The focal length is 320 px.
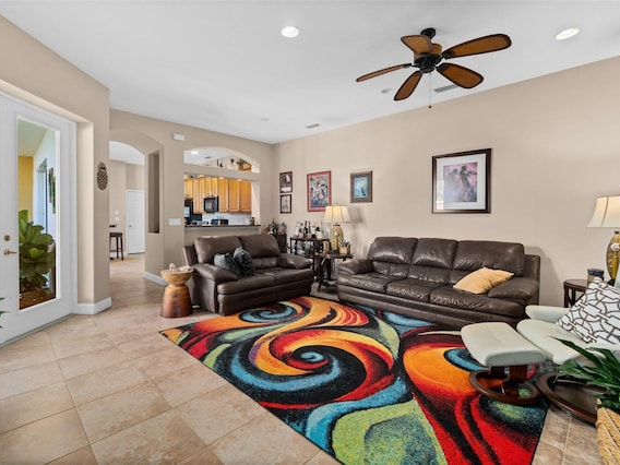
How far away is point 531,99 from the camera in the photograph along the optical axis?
149 inches

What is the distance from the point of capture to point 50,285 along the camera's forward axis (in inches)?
138

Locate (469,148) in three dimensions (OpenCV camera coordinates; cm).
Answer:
(215, -112, 429)

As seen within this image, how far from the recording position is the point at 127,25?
105 inches

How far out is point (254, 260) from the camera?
16.1 ft

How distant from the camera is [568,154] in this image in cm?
358

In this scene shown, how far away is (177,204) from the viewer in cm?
552

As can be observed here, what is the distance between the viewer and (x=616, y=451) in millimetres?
1434

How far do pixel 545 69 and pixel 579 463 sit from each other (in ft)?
12.3

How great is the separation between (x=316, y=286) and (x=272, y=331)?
2.33 meters

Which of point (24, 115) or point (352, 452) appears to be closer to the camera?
point (352, 452)

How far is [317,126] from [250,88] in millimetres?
1864

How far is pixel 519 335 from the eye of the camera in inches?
89.6

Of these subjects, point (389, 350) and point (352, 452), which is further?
point (389, 350)

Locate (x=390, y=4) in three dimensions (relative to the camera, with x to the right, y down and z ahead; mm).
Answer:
(617, -1753, 2441)

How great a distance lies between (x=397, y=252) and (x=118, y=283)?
489 centimetres

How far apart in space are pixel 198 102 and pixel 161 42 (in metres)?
1.52

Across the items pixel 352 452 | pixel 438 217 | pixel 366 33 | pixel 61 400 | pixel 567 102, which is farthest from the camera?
pixel 438 217

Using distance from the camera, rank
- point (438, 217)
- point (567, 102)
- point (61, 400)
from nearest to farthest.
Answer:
point (61, 400)
point (567, 102)
point (438, 217)

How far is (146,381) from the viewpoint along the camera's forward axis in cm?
229

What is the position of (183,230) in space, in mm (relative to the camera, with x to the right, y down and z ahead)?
(-2277, -29, 5652)

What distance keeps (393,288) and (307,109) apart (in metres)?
2.90

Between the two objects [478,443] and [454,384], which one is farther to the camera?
[454,384]
